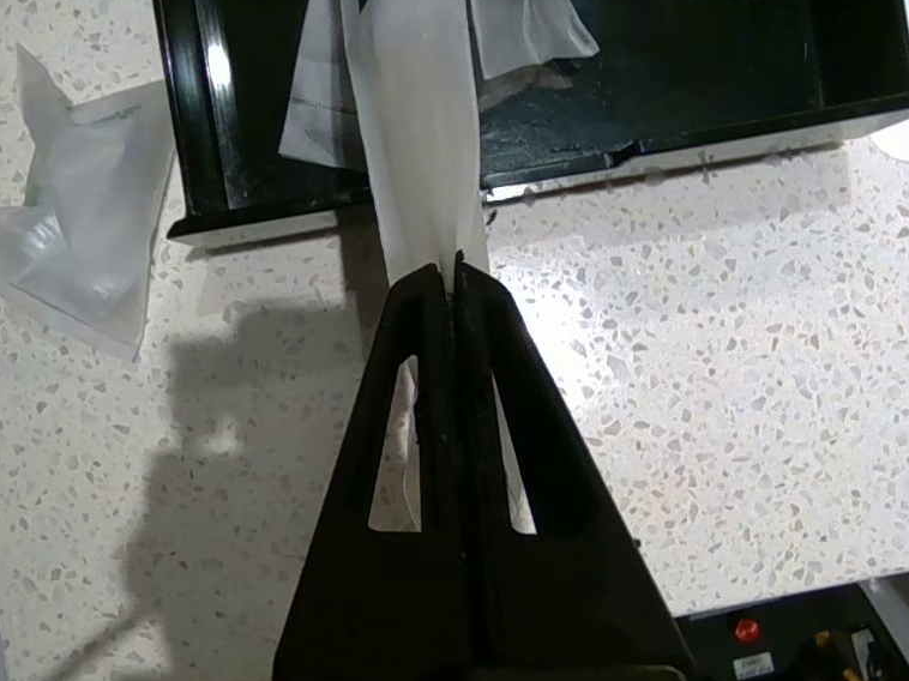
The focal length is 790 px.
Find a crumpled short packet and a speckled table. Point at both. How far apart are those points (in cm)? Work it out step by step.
Crumpled short packet: pixel (76, 220), depth ≈ 23.6 cm
Speckled table: pixel (753, 345), depth ≈ 25.5 cm
Difference in the image plane ≈ 21.7 cm
Depth difference = 25.5 − 23.6 = 1.9 cm
Total distance = √(difference in the image plane² + depth difference²) = √(21.7² + 1.9²) = 21.8 cm
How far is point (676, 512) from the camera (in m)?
0.253
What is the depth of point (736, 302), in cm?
25.5
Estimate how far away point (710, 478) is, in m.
0.253
